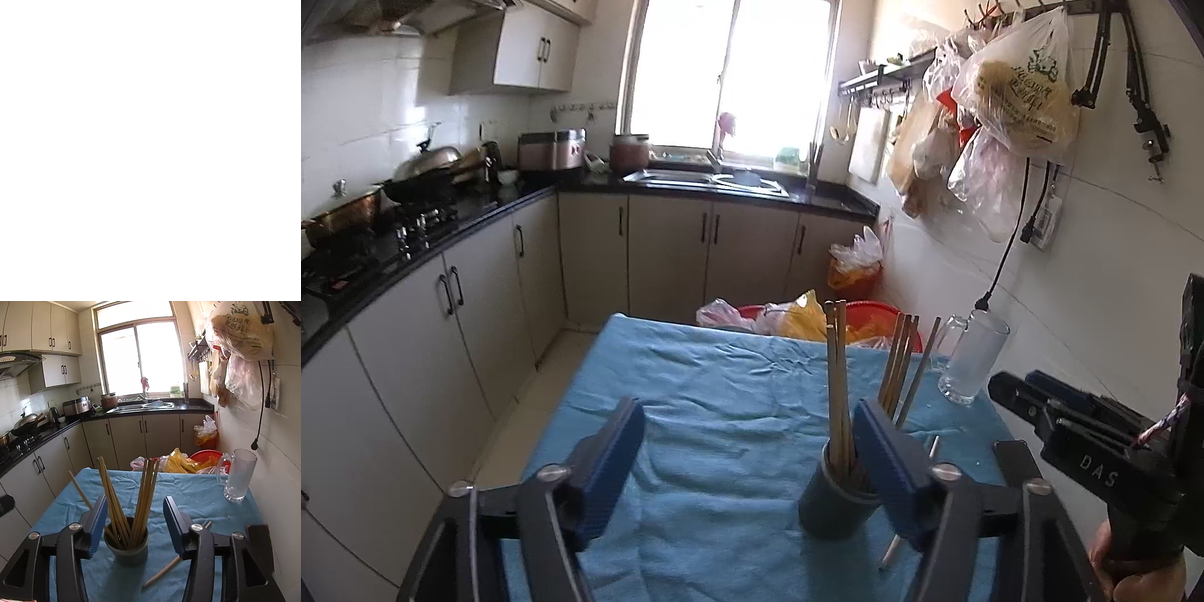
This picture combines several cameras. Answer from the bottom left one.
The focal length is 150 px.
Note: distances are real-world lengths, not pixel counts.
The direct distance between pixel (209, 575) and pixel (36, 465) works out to 125.7 centimetres.
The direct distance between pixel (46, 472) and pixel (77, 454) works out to 48.1 centimetres.
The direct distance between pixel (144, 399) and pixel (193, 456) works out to 104.7 centimetres.
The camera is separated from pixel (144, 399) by 167.6 centimetres.
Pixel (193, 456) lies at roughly 94.7 centimetres from the camera.
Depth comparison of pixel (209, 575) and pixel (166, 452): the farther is pixel (166, 452).
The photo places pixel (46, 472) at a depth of 100.1 centimetres.
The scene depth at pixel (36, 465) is 88.2 centimetres.
